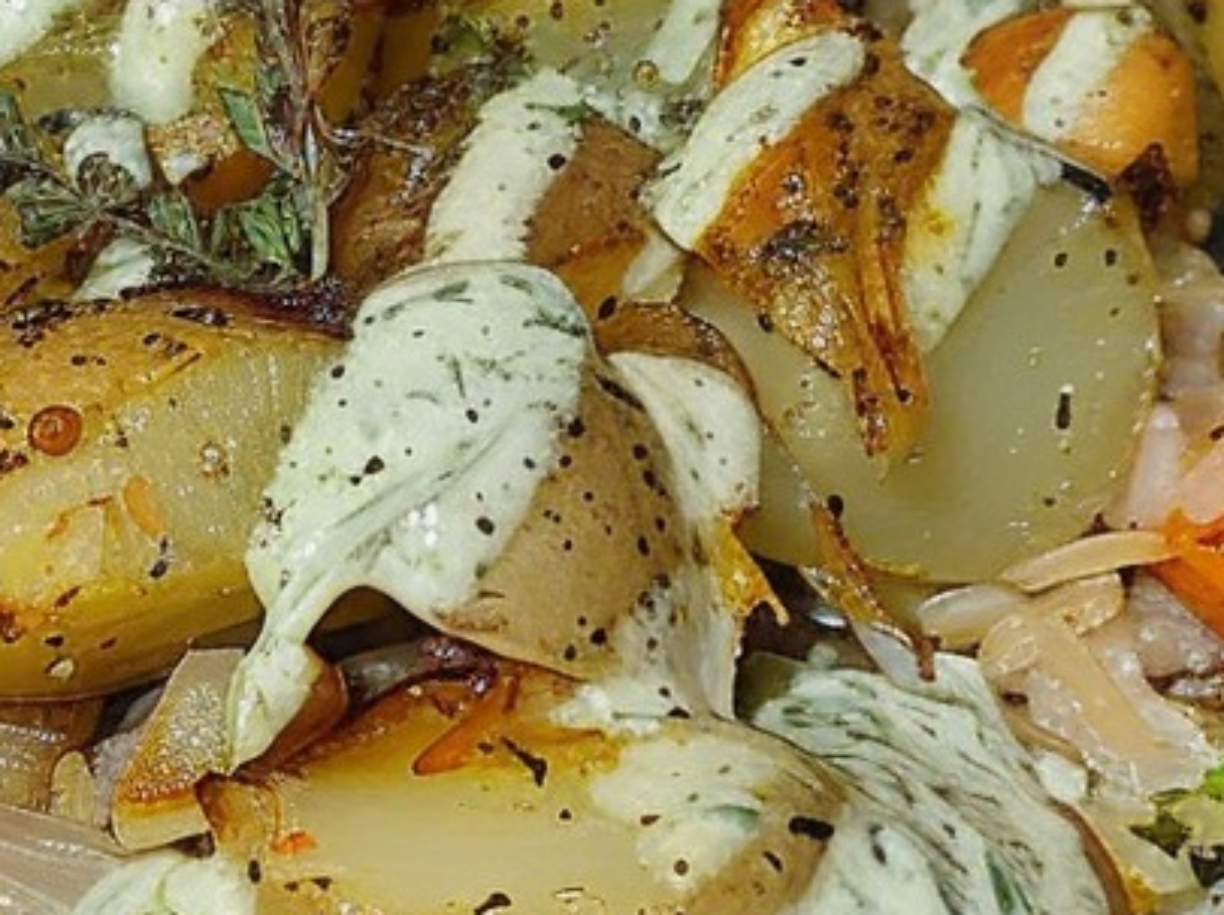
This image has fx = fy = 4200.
**What would you say the width of the chickpea located at (1095,92) is? Round it.**
Approximately 1 centimetre.

